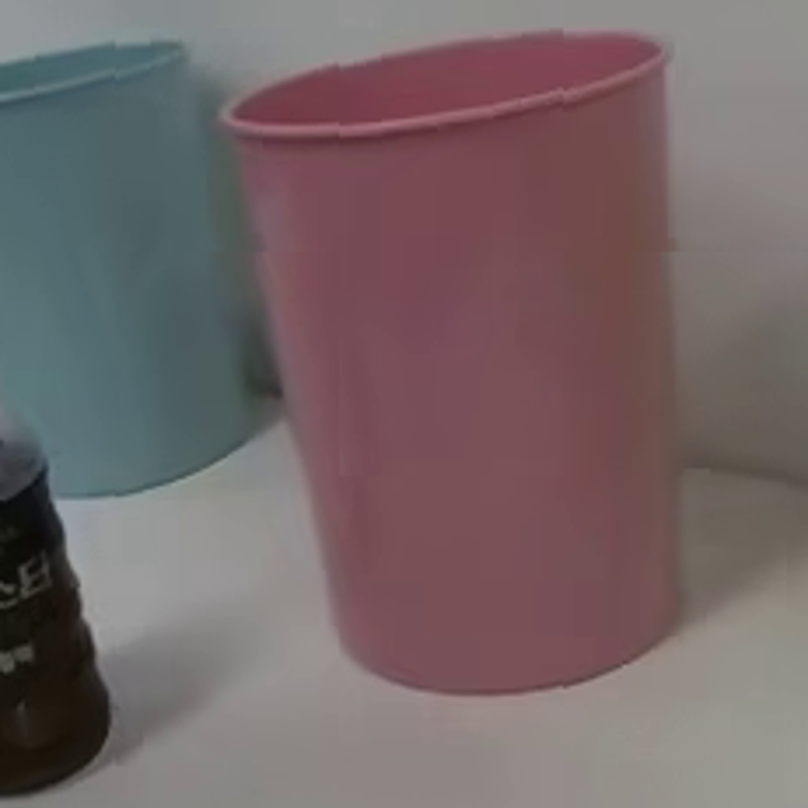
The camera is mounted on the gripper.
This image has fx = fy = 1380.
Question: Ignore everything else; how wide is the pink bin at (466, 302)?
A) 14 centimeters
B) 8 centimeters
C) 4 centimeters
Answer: A

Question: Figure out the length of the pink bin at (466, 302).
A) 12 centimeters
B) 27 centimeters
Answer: B

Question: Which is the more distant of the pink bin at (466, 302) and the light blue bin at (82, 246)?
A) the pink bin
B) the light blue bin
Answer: B

